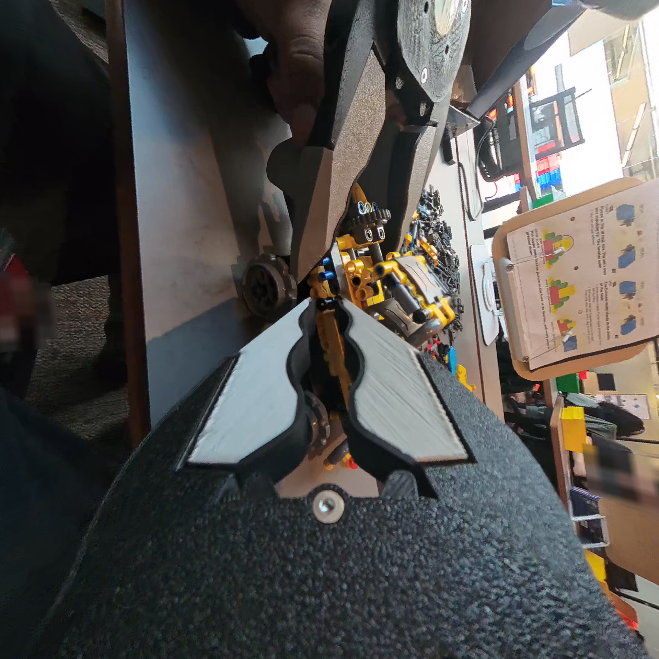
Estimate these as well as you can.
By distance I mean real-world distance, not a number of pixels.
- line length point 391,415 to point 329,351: 3.3 in
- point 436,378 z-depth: 3.4 in
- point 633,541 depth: 52.9 in
